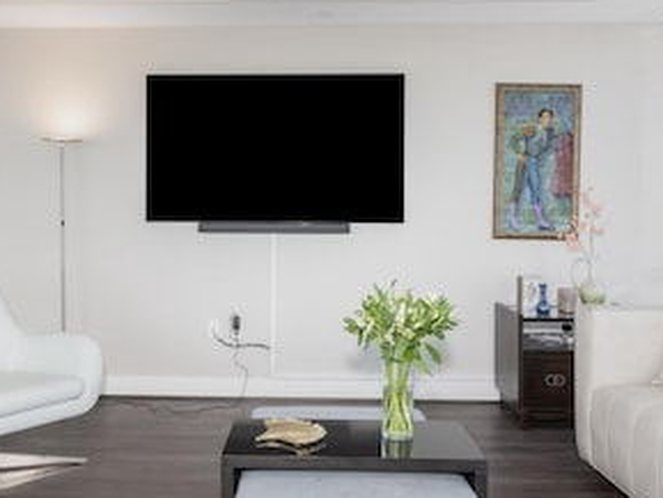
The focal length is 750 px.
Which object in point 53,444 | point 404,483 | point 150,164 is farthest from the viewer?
point 150,164

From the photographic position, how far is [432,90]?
4775 mm

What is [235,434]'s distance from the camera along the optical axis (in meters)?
2.55

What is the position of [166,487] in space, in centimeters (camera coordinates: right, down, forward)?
(-72, 102, 322)

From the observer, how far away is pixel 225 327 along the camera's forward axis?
15.8 feet

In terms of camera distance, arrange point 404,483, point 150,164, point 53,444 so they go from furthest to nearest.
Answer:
point 150,164
point 53,444
point 404,483

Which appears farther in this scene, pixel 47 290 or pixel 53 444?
pixel 47 290

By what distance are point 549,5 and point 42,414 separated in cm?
346

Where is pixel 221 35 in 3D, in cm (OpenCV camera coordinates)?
(-71, -137, 471)

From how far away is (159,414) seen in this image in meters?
4.40

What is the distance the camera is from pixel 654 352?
3.45 m

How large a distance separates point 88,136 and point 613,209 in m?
3.39

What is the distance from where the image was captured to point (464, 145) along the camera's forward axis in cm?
481

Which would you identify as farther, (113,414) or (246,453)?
(113,414)

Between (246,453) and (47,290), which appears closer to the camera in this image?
(246,453)

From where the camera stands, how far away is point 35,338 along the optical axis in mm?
3540

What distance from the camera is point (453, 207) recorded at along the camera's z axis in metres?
4.84

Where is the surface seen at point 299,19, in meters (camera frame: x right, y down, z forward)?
(-0.20, -1.42, 4.55)

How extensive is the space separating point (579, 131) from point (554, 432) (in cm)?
188

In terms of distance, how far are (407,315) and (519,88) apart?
8.98 ft

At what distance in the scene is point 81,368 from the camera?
3.43 meters

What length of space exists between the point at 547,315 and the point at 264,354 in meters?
1.75

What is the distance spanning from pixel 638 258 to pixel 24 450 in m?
3.81
